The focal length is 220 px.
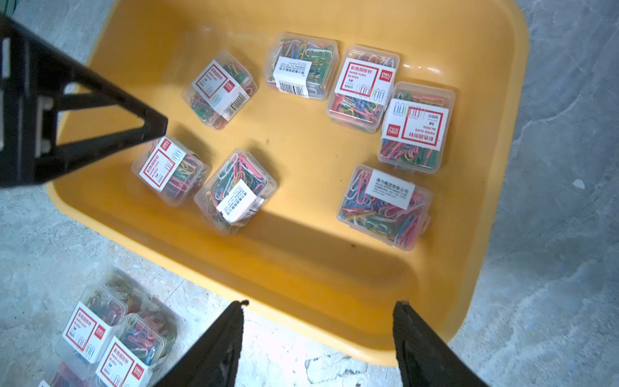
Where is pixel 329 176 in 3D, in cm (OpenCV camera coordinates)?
(1.5, -1.4, 21.9)

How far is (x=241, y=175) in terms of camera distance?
20.9cm

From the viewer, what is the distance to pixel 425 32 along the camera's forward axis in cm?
18.7

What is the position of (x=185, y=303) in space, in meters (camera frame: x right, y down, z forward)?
(-0.136, 0.110, 0.229)

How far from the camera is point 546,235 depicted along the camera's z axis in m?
0.182

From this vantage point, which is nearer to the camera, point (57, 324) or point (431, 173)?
point (431, 173)

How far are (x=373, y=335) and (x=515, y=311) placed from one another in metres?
0.132

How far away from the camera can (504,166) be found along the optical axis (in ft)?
0.425

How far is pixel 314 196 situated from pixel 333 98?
8.9cm

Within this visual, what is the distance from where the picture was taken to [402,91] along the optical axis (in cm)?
19.4

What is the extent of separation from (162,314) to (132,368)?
4.4cm

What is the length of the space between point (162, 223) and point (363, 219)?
191 millimetres

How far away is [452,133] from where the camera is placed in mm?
197

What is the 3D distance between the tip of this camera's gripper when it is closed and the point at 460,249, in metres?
0.101

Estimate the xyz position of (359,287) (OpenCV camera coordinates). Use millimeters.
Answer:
(41, 82, 199)

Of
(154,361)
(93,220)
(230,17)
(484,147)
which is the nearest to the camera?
(484,147)

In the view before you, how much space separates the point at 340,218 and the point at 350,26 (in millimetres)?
171

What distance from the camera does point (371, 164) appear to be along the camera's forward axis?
0.213 m

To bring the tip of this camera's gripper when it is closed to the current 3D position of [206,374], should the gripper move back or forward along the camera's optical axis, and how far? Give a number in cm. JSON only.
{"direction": "back", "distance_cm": 2.9}

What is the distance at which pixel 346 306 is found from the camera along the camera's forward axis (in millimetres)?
171

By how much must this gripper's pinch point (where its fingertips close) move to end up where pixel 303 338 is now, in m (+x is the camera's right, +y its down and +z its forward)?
(-0.011, 0.078, 0.109)

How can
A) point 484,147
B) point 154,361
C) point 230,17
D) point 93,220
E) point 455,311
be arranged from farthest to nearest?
point 230,17 > point 154,361 > point 93,220 > point 484,147 > point 455,311

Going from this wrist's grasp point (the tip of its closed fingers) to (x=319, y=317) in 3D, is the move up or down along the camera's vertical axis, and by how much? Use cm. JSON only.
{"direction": "down", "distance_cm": 2.7}

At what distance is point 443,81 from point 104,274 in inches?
16.27

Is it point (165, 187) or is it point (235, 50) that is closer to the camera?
point (165, 187)

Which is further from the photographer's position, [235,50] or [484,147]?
[235,50]

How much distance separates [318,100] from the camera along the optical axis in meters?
0.231
